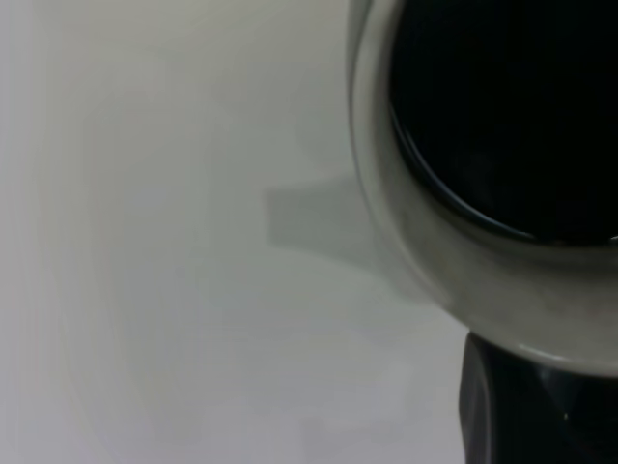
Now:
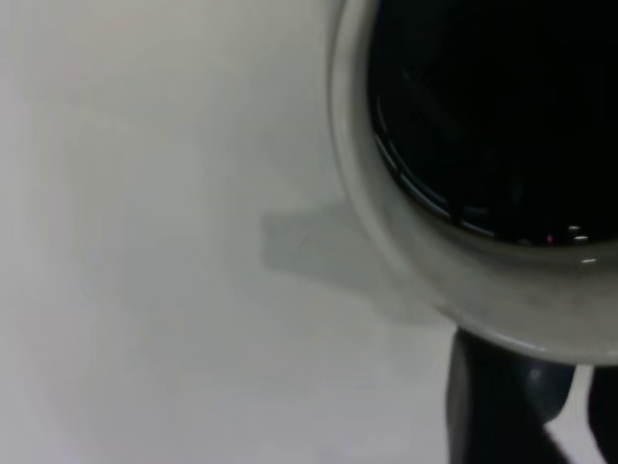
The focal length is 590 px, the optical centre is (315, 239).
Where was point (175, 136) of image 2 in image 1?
out of view
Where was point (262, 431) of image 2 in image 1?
[305, 161]
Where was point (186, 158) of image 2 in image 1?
out of view
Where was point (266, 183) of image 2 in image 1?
out of view
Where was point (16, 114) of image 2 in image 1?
out of view
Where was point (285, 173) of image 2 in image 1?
out of view
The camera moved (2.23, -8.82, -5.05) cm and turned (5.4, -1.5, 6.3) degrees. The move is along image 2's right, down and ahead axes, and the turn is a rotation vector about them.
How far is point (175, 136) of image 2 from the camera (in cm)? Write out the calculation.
In image 1: out of view, so can't triangulate
Depth by eye ≈ 20.2 cm
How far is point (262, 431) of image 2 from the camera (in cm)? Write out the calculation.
In image 1: (305, 161)
Lens distortion: small
Corrected for the turn = (305, 161) rotated by (-5.4, 1.5, -6.3) degrees = (315, 218)
Shift in y = 218 − 431 = -213 px
Pixels from centre = 218 − 239 = -21 px
Depth = (focal length × move down − pixels from centre × move ahead) / shift = (590 × (-8.82) − (-21) × (-5.05)) / (-213) = (-5203.8 − 106.05) / (-213) = -5309.85 / (-213) = 24.9 cm
